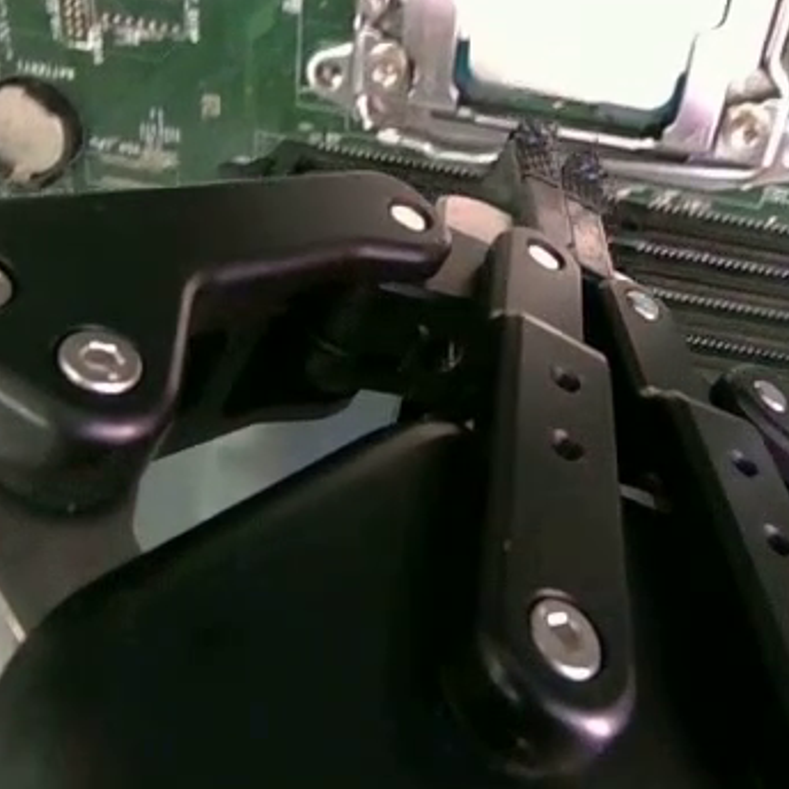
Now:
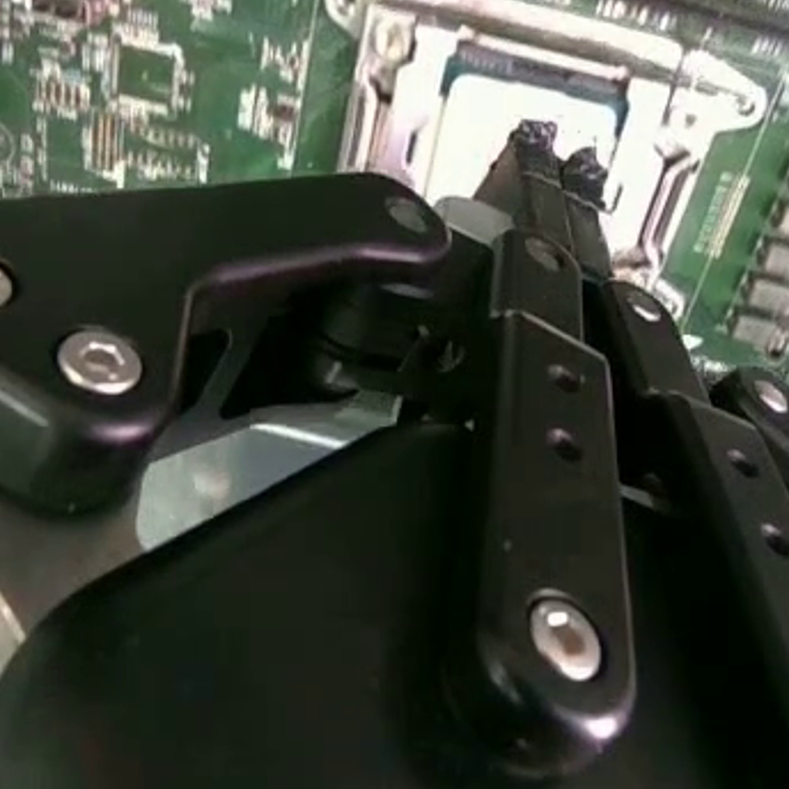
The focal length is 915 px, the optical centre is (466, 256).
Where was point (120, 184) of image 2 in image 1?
[98, 56]
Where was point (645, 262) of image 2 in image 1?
[772, 91]
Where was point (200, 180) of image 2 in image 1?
[192, 39]
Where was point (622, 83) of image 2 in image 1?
out of view
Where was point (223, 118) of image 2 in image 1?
out of view
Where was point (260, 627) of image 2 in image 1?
on the gripper
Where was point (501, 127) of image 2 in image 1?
out of view
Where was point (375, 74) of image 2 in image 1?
out of view
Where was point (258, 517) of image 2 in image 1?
on the gripper
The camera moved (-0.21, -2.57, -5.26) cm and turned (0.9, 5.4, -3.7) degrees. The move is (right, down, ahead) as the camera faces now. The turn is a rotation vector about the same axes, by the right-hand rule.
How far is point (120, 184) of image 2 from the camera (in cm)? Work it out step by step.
Match in image 1: (98, 56)
Lens distortion: small
Without the rotation = (98, 56) rotated by (-0.9, -5.4, 3.7) degrees = (9, 36)
Shift in y = 36 − 184 = -148 px
Pixels from centre = 36 − 256 = -220 px
Depth = (focal length × move down − pixels from centre × move ahead) / shift = (915 × (-2.57) − (-220) × (-5.26)) / (-148) = (-2351.55 − 1157.2) / (-148) = -3508.75 / (-148) = 23.7 cm
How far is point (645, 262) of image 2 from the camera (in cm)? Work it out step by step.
Match in image 1: (772, 91)
Lens distortion: small
Without the rotation = (772, 91) rotated by (-0.9, -5.4, 3.7) degrees = (687, 127)
Shift in y = 127 − 262 = -135 px
Pixels from centre = 127 − 256 = -129 px
Depth = (focal length × move down − pixels from centre × move ahead) / shift = (915 × (-2.57) − (-129) × (-5.26)) / (-135) = (-2351.55 − 678.54) / (-135) = -3030.09 / (-135) = 22.4 cm
